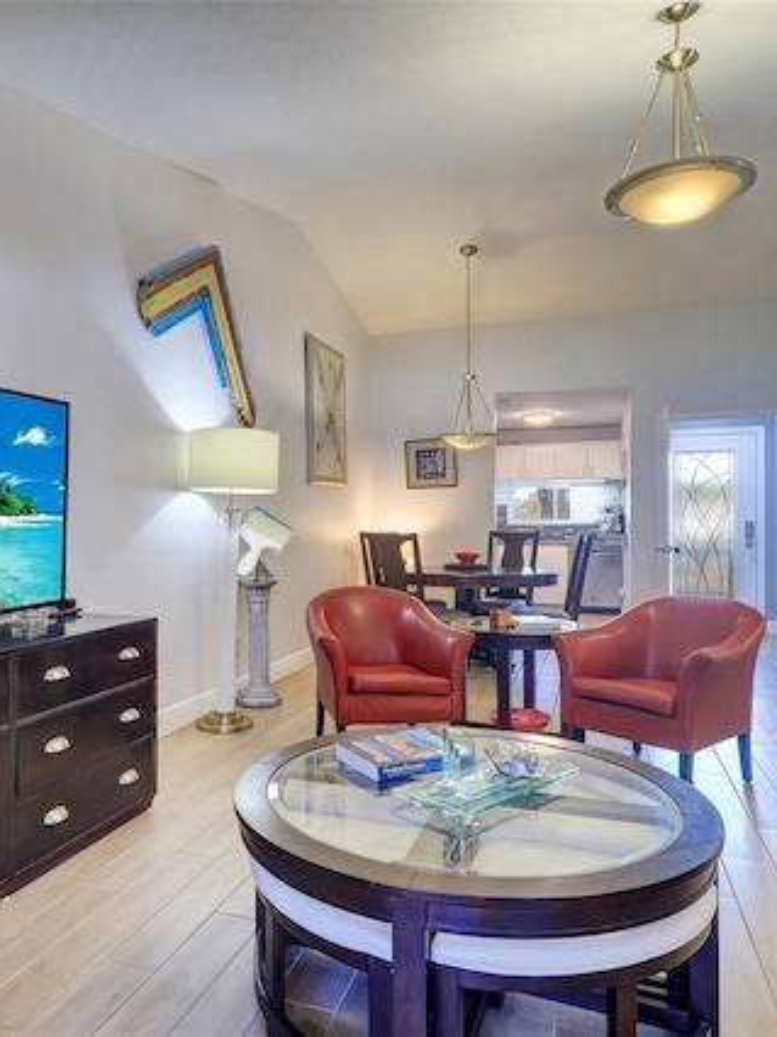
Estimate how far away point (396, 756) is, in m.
2.06
